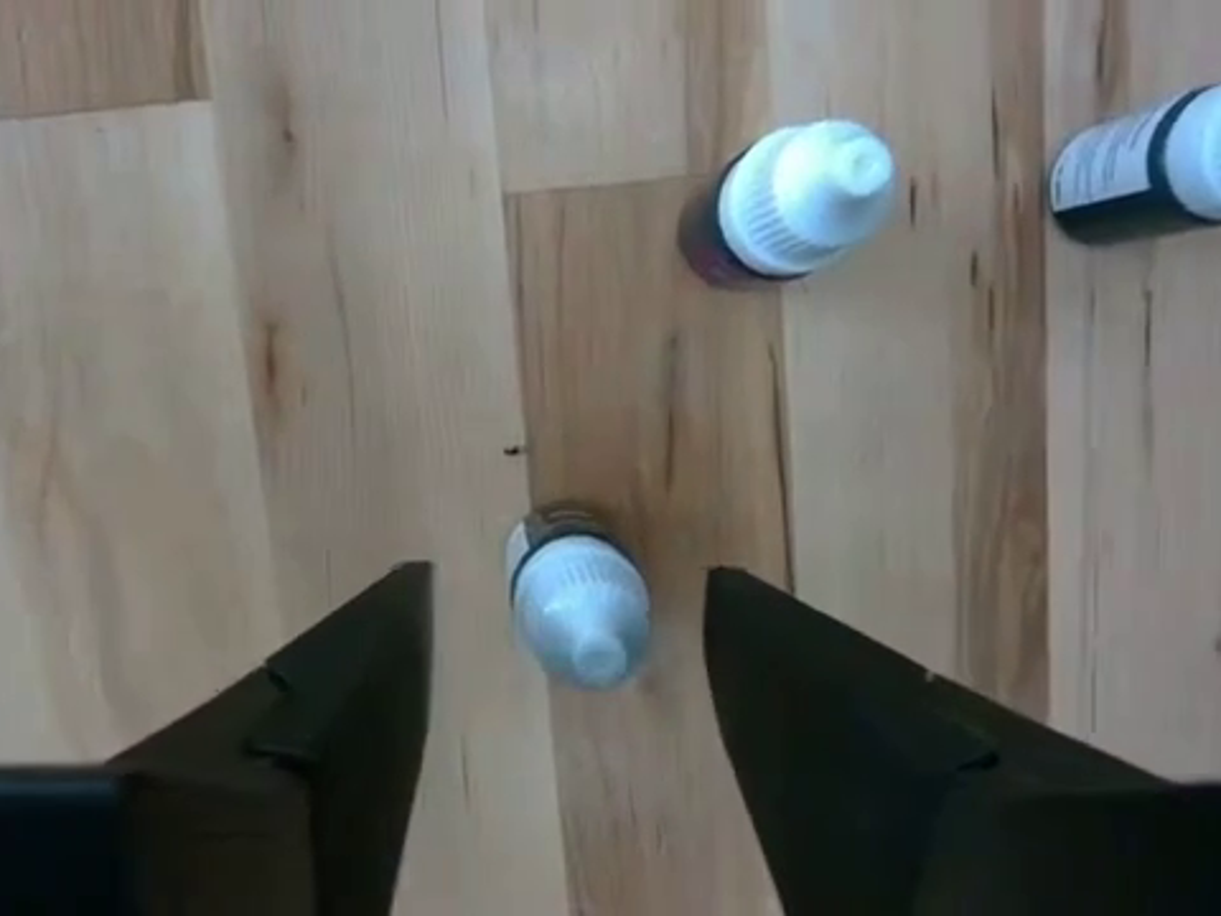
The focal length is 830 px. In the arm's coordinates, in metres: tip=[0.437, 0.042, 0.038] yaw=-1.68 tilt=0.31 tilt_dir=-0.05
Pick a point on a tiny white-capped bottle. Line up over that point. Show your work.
Tiny white-capped bottle: at (581, 599)
Where the gripper would land: (586, 608)
Gap right in the picture ~ -0.001 m
Gap up in the picture ~ 0.003 m
Picture right, in the arm's axes = (cos(yaw), sin(yaw)) = (cos(-1.68), sin(-1.68)) = (-0.109, -0.994)
Picture up, in the arm's axes = (-sin(yaw), cos(yaw)) = (0.994, -0.109)
Move = gap right * picture right + gap up * picture up = -0.001 * (-0.109, -0.994) + 0.003 * (0.994, -0.109) = (0.003, 0.001) m
Target = tip + move = (0.437, 0.042) + (0.003, 0.001) = (0.440, 0.043) m
Length of the move = sqrt(0.003**2 + 0.001**2) = 0.003 m
Lined up to begin with (within 0.02 m)? 0.003 < 0.02, so yes
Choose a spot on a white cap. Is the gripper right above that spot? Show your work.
White cap: at (805, 199)
Where the gripper would land: (586, 608)
Gap right in the picture ~ 0.024 m
Gap up in the picture ~ 0.050 m
Picture right, in the arm's axes = (cos(yaw), sin(yaw)) = (cos(-1.68), sin(-1.68)) = (-0.109, -0.994)
Picture up, in the arm's axes = (-sin(yaw), cos(yaw)) = (0.994, -0.109)
Move = gap right * picture right + gap up * picture up = 0.024 * (-0.109, -0.994) + 0.050 * (0.994, -0.109) = (0.047, -0.029) m
Target = tip + move = (0.437, 0.042) + (0.047, -0.029) = (0.484, 0.013) m
Length of the move = sqrt(0.047**2 + (-0.029)**2) = 0.055 m
Lined up (within 0.02 m)? 0.055 >= 0.02, so no
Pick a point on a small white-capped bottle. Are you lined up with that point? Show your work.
Small white-capped bottle: at (1201, 164)
Where the gripper would land: (586, 608)
Gap right in the picture ~ 0.078 m
Gap up in the picture ~ 0.058 m
Picture right, in the arm's axes = (cos(yaw), sin(yaw)) = (cos(-1.68), sin(-1.68)) = (-0.109, -0.994)
Picture up, in the arm's axes = (-sin(yaw), cos(yaw)) = (0.994, -0.109)
Move = gap right * picture right + gap up * picture up = 0.078 * (-0.109, -0.994) + 0.058 * (0.994, -0.109) = (0.049, -0.084) m
Target = tip + move = (0.437, 0.042) + (0.049, -0.084) = (0.486, -0.042) m
Length of the move = sqrt(0.049**2 + (-0.084)**2) = 0.097 m
Lined up (within 0.02 m)? 0.097 >= 0.02, so no
